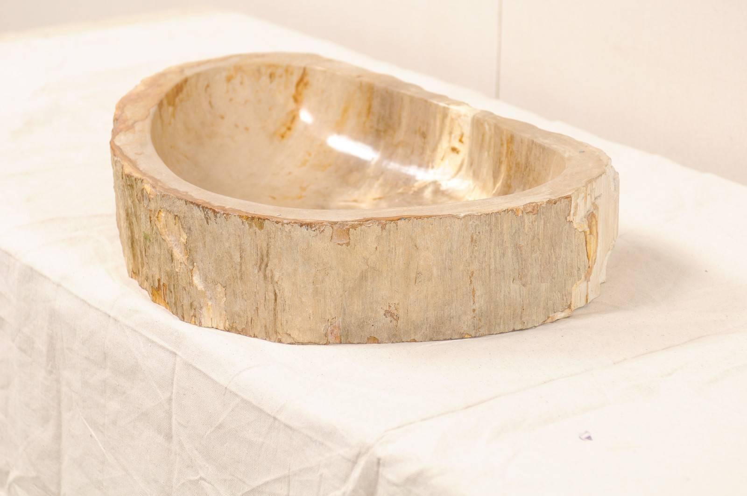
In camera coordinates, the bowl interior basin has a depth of five feet.
